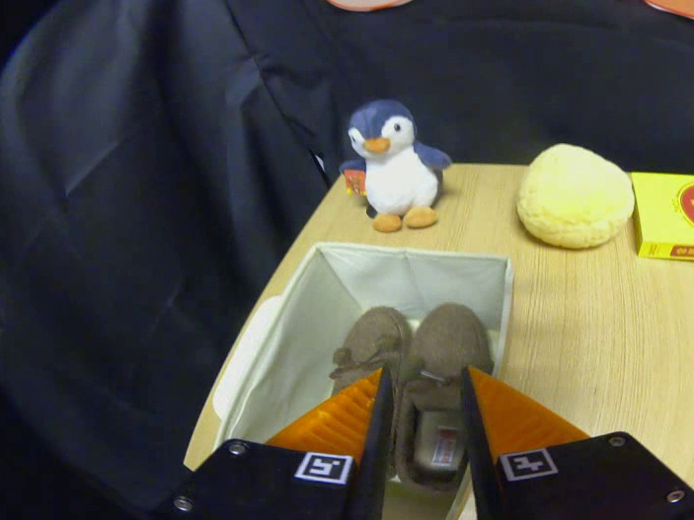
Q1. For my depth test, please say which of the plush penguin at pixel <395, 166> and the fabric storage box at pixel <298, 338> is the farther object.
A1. That's the plush penguin.

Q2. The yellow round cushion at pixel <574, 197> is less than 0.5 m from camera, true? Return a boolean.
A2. true

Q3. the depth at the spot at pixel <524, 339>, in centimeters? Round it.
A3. I'd say 33 cm.

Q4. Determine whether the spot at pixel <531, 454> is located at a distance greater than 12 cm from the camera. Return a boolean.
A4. false

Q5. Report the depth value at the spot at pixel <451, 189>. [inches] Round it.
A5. It's roughly 21 in from the lens.

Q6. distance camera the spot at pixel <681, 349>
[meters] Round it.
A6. It's roughly 0.21 m from the lens.

